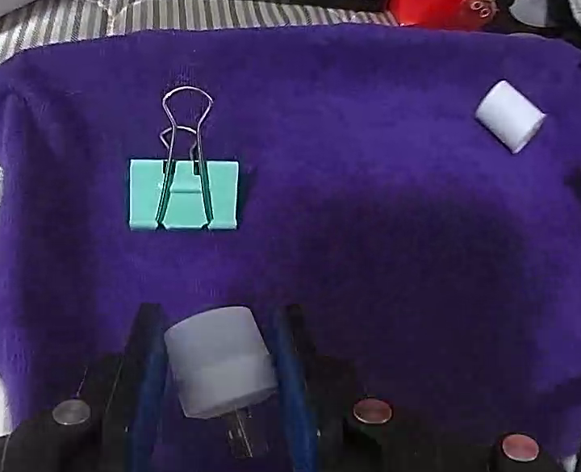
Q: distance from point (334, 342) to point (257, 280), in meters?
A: They're about 0.037 m apart.
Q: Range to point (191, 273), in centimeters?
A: Its depth is about 18.0 cm.
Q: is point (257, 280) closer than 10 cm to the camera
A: no
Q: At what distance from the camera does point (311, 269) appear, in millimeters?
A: Its depth is about 193 mm.
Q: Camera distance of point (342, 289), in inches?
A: 7.6 in or so.
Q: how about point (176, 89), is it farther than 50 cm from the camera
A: no
